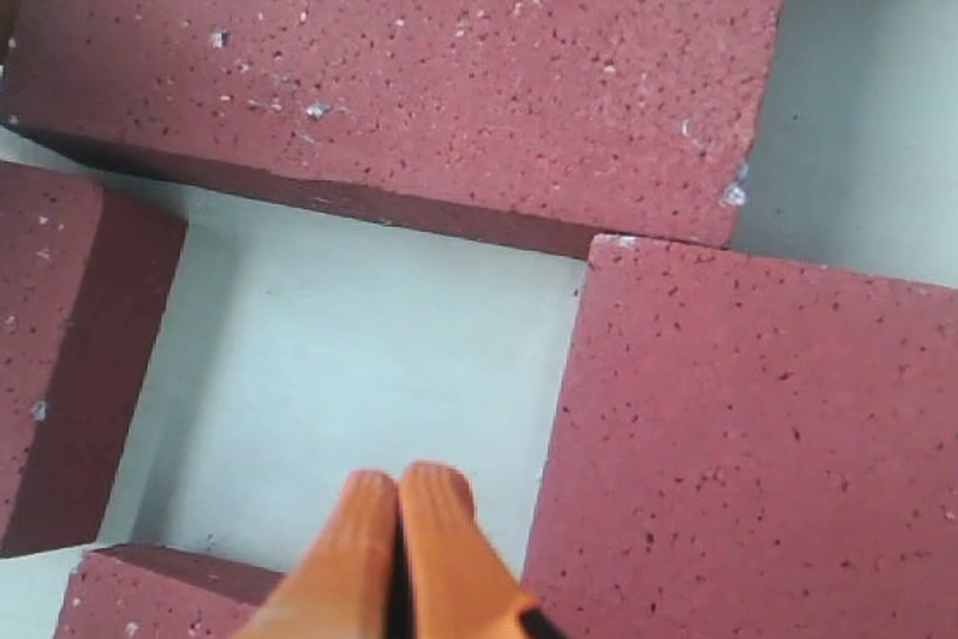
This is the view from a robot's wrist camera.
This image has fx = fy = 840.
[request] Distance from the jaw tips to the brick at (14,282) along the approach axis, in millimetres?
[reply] 158 millimetres forward.
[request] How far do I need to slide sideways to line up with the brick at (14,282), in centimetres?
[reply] It comes to 12.4 centimetres to the left.
